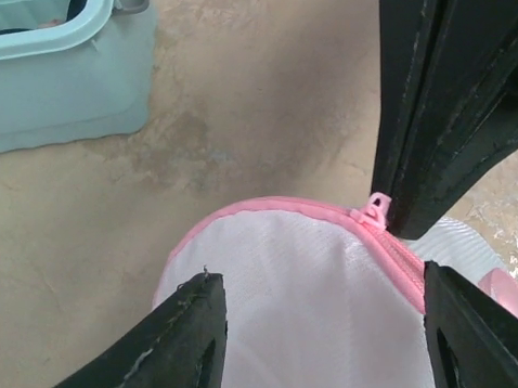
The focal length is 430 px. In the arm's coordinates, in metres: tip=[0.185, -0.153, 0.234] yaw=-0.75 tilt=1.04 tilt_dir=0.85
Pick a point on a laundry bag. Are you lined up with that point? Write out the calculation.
Laundry bag: pixel (323, 287)
Spot straight below the gripper: (342, 381)
Offset right in the image ≈ -0.002 m
Offset up in the image ≈ 0.011 m
Image right, in the arm's axes = (cos(yaw), sin(yaw)) = (cos(-0.75), sin(-0.75)) = (0.732, -0.682)
Image up, in the arm's axes = (-sin(yaw), cos(yaw)) = (0.682, 0.732)
Move = offset right · image right + offset up · image up = -0.002 · (0.732, -0.682) + 0.011 · (0.682, 0.732) = (0.006, 0.009) m
Target = tip + move = (0.185, -0.153) + (0.006, 0.009) = (0.191, -0.144) m
Distance to move = √(0.006² + 0.009²) = 0.011 m
Lined up (within 0.02 m)? 0.011 < 0.02, so yes
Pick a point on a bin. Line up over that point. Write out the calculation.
Bin: pixel (73, 80)
Spot straight below the gripper: (342, 381)
Offset right in the image ≈ -0.191 m
Offset up in the image ≈ 0.188 m
Image right, in the arm's axes = (cos(yaw), sin(yaw)) = (cos(-0.75), sin(-0.75)) = (0.732, -0.682)
Image up, in the arm's axes = (-sin(yaw), cos(yaw)) = (0.682, 0.732)
Move = offset right · image right + offset up · image up = -0.191 · (0.732, -0.682) + 0.188 · (0.682, 0.732) = (-0.012, 0.268) m
Target = tip + move = (0.185, -0.153) + (-0.012, 0.268) = (0.173, 0.115) m
Distance to move = √((-0.012)² + 0.268²) = 0.268 m
Lined up before moving (within 0.02 m)? 0.268 ≥ 0.02, so no
